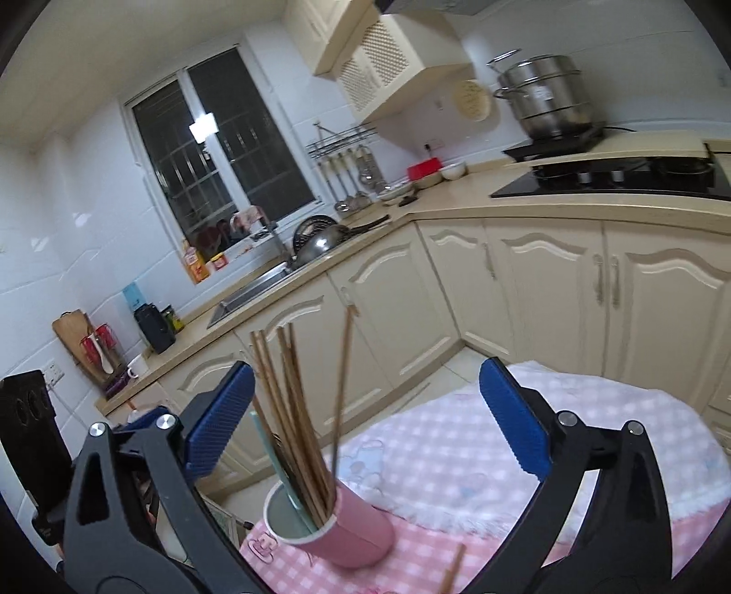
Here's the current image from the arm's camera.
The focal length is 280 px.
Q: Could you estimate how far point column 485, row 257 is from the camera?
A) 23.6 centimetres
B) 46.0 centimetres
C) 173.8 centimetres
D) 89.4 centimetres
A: D) 89.4 centimetres
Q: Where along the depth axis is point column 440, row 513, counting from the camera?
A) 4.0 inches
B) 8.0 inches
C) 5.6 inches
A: B) 8.0 inches
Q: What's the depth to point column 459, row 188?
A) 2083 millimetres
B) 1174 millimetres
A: B) 1174 millimetres
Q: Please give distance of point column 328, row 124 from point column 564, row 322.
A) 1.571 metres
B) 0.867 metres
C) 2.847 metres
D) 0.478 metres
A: A) 1.571 metres
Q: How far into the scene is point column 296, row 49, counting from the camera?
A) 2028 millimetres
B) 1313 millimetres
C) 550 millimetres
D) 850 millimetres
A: B) 1313 millimetres
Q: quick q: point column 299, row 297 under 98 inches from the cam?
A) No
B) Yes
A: B) Yes
